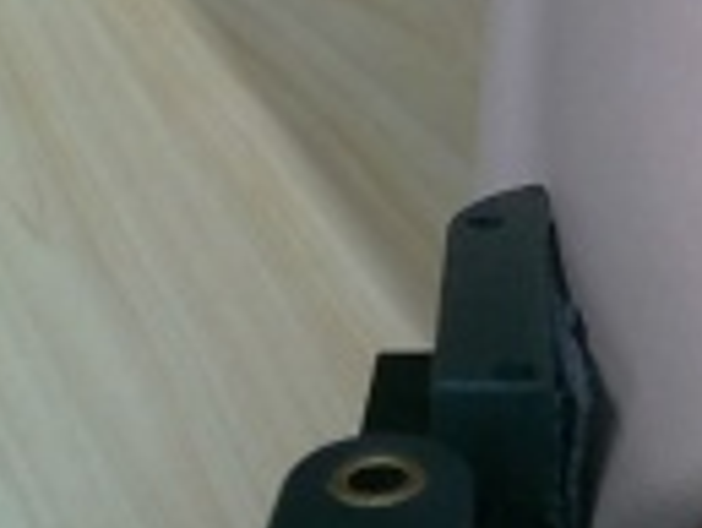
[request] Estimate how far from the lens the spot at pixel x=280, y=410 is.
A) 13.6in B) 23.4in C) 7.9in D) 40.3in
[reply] A) 13.6in
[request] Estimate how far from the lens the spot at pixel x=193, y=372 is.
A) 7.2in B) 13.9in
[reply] B) 13.9in
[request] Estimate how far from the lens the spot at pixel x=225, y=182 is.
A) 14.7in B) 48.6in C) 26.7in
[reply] A) 14.7in
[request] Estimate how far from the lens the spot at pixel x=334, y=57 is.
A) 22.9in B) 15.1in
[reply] B) 15.1in
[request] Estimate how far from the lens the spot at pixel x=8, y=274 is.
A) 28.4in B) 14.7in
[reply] B) 14.7in
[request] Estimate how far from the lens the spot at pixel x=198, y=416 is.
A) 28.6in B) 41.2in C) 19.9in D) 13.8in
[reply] D) 13.8in
